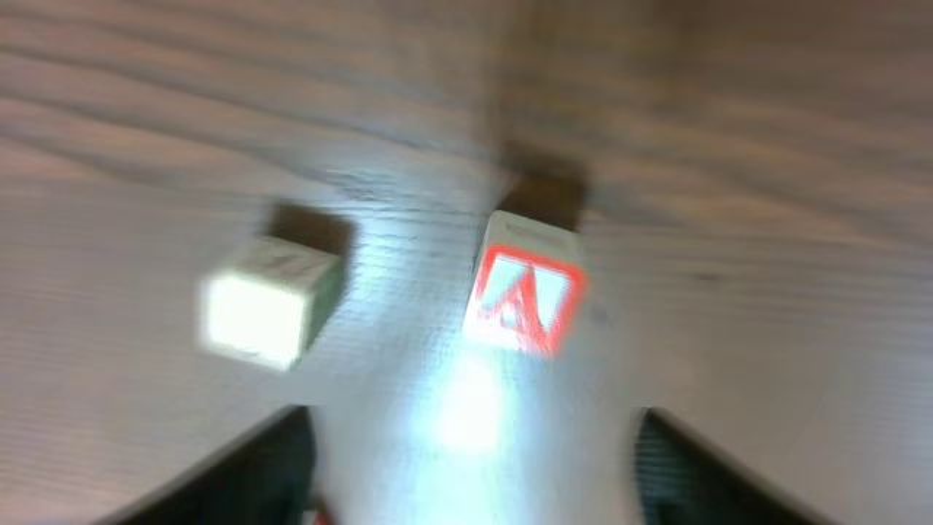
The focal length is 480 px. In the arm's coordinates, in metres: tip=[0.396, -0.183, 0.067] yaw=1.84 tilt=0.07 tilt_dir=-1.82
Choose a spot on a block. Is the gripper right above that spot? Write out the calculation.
Block: pixel (529, 283)
Spot straight below the gripper: (477, 313)
Gap right in the picture ≈ 0.014 m
Gap up in the picture ≈ 0.010 m
Picture right, in the arm's axes = (cos(yaw), sin(yaw)) = (cos(1.84), sin(1.84)) = (-0.266, 0.964)
Picture up, in the arm's axes = (-sin(yaw), cos(yaw)) = (-0.964, -0.266)
Move = gap right × picture right + gap up × picture up = 0.014 × (-0.266, 0.964) + 0.010 × (-0.964, -0.266) = (-0.013, 0.011) m
Goal = tip + move = (0.396, -0.183) + (-0.013, 0.011) = (0.383, -0.172) m
Length of the move = √((-0.013)² + 0.011²) = 0.017 m
Lined up (within 0.02 m)? 0.017 < 0.02, so yes
